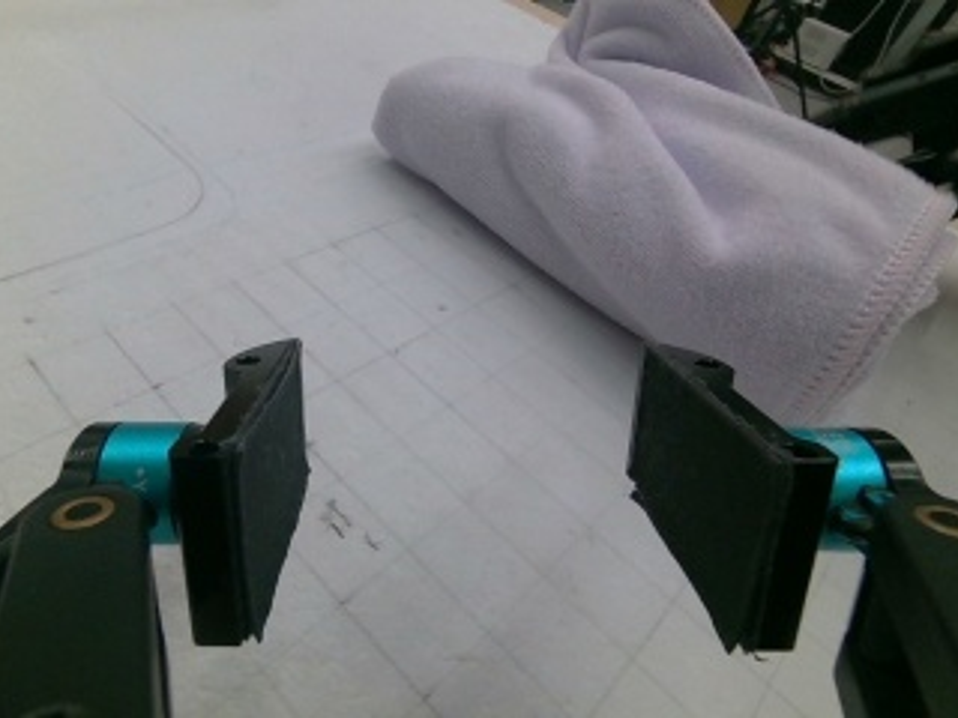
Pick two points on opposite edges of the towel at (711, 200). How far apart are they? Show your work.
Real span ~ 14.6 cm
Endpoints: (532, 66), (894, 336)
Apparent span = sqrt((894 - 532)**2 + (336 - 66)**2) = 452 px
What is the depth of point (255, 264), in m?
0.202
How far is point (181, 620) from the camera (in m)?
0.104
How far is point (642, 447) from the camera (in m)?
0.107
